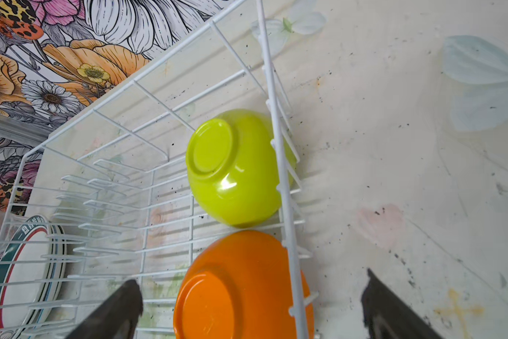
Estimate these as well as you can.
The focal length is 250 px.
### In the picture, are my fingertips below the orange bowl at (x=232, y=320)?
no

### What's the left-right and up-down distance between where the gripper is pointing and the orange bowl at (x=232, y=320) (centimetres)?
1.0 cm to the left, 7.0 cm down

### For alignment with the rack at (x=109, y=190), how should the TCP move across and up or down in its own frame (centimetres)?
24.8 cm to the left, 16.7 cm down

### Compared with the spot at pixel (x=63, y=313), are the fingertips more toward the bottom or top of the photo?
top

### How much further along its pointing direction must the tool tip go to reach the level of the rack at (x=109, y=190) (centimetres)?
30.7 cm

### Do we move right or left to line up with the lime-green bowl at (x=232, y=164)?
left

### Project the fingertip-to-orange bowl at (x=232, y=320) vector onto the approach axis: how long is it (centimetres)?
3.2 cm

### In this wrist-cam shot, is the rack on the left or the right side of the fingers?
left

